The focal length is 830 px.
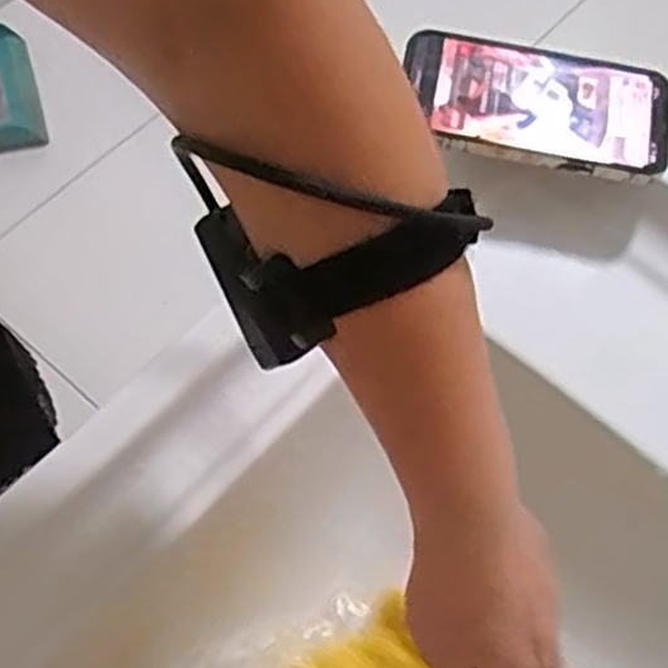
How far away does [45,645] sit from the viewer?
1.404 ft

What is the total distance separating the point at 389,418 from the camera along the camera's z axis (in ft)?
1.020

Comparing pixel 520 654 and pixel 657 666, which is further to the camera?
pixel 657 666

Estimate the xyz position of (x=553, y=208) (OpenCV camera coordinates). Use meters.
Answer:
(0.134, -0.075, 0.521)

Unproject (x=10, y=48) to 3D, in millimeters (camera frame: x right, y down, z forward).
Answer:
(-547, -478, 1469)

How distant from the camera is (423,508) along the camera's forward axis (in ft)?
1.054

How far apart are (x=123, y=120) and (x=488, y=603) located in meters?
1.304

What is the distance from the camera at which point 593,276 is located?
0.524 metres

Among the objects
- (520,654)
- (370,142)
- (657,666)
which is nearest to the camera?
(370,142)

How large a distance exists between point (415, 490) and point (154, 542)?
0.626ft

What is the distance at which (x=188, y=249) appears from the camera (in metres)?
1.241

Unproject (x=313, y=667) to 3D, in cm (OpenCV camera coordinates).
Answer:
(-1.3, 20.5, 49.5)

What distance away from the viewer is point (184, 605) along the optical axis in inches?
18.32

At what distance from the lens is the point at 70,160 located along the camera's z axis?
144.8cm

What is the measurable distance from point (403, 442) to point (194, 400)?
0.526 ft

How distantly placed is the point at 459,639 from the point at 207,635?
19.2 cm

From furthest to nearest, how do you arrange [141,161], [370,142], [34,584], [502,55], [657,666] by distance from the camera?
[141,161]
[502,55]
[657,666]
[34,584]
[370,142]

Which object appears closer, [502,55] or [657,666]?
[657,666]

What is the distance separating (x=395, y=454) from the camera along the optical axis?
1.038 feet

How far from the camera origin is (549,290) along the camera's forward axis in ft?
1.739

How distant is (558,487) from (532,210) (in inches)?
6.72

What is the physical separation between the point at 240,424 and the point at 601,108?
11.31 inches

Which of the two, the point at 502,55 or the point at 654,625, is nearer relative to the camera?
the point at 654,625
